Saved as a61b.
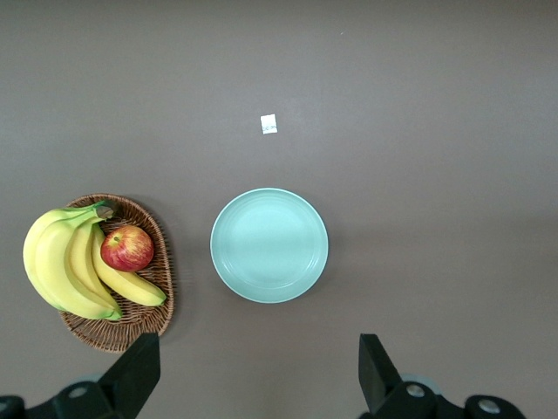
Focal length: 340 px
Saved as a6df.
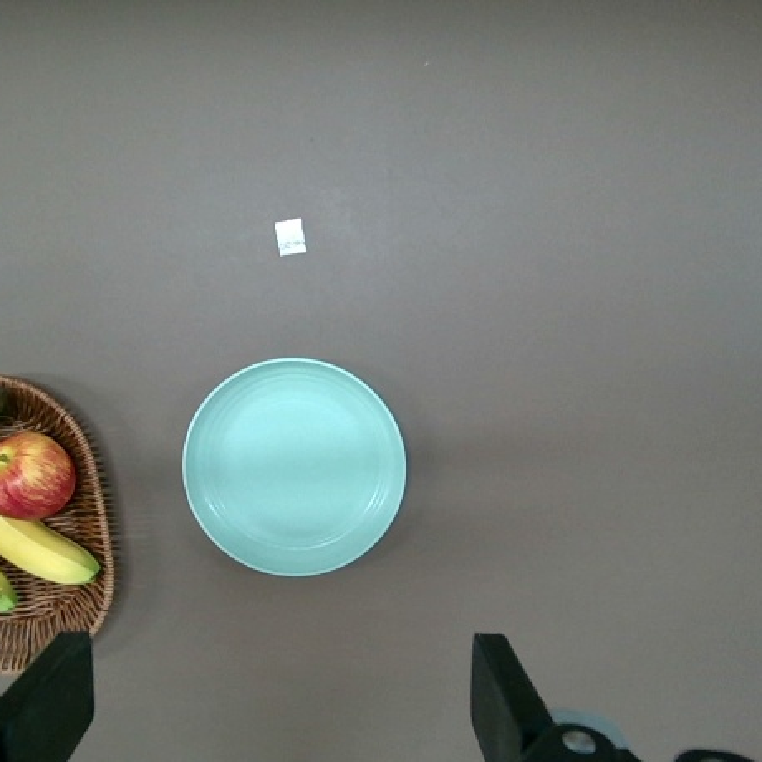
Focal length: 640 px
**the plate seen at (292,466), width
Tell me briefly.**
I'd say 198 millimeters.

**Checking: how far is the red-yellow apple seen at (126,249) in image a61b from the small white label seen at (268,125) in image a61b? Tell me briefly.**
300 millimeters

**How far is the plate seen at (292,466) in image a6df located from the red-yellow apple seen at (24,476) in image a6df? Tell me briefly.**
They're about 226 millimeters apart.

